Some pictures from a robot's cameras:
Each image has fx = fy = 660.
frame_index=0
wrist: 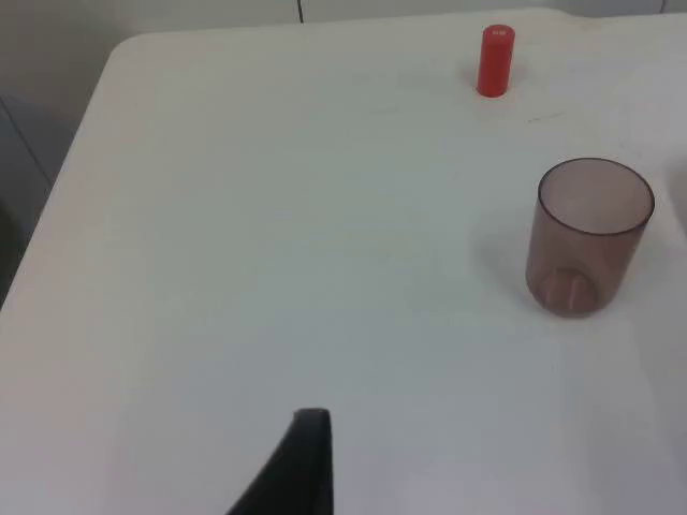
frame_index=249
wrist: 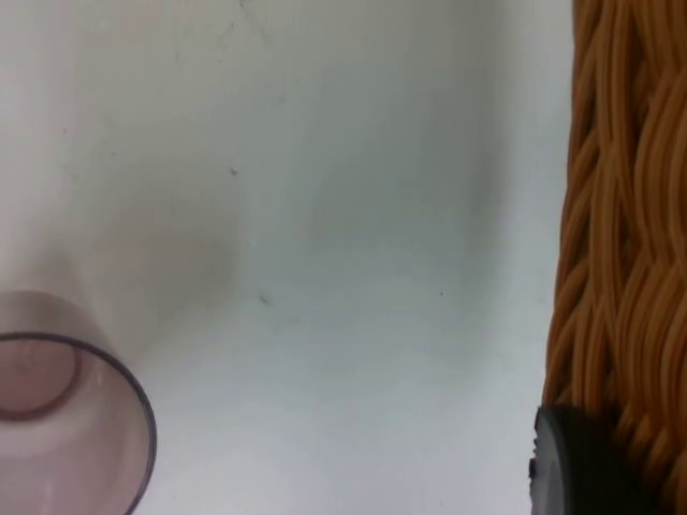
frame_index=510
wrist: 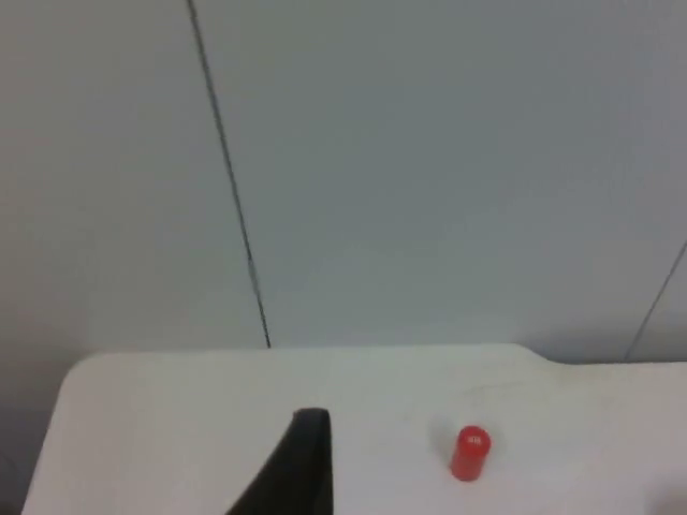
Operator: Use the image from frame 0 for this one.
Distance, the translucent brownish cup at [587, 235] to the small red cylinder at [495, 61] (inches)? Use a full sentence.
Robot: The real-world distance between the translucent brownish cup at [587, 235] and the small red cylinder at [495, 61] is approximately 10.8 inches.
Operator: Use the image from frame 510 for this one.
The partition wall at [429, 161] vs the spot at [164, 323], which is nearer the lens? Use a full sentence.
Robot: Checking the partition wall at [429, 161] against the spot at [164, 323], the one with less depth is the partition wall at [429, 161].
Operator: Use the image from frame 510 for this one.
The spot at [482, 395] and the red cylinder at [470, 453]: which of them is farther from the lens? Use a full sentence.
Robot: Comparing the spot at [482, 395] with the red cylinder at [470, 453], the object at greater depth is the spot at [482, 395].
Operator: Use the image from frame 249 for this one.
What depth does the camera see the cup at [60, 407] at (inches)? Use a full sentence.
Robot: Measured from the camera, the cup at [60, 407] is 10.7 inches away.
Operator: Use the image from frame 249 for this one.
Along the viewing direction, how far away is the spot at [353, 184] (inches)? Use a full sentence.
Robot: From the lens, the spot at [353, 184] is about 12.4 inches away.
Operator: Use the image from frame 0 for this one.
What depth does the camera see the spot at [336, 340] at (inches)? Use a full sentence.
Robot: The camera sees the spot at [336, 340] at a depth of 18.5 inches.
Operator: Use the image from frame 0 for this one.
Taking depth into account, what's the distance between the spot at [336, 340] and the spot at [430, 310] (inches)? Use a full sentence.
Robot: The straight-line distance between the spot at [336, 340] and the spot at [430, 310] is 2.9 inches.
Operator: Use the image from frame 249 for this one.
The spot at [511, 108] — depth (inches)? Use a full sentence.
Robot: The camera is separated from the spot at [511, 108] by 13.7 inches.
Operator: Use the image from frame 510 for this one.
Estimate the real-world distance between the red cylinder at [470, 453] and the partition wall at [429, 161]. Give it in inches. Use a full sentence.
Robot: Measured point to point, the red cylinder at [470, 453] and the partition wall at [429, 161] are 10.0 inches apart.
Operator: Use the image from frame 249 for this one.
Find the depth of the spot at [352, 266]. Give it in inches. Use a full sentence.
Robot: The range from the camera to the spot at [352, 266] is 12.6 inches.
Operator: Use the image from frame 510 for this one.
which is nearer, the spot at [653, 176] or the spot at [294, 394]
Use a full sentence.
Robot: Comparing how far the spot at [653, 176] and the spot at [294, 394] are from the camera, the nearer is the spot at [653, 176].
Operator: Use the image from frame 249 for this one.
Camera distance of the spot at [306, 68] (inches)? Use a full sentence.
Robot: From the lens, the spot at [306, 68] is about 11.7 inches away.
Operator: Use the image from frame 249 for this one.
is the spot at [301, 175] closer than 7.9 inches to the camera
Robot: No
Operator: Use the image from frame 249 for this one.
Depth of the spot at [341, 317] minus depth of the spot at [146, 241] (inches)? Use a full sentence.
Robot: Taking the spot at [146, 241] as the reference, the spot at [341, 317] is farther away by 1.7 inches.
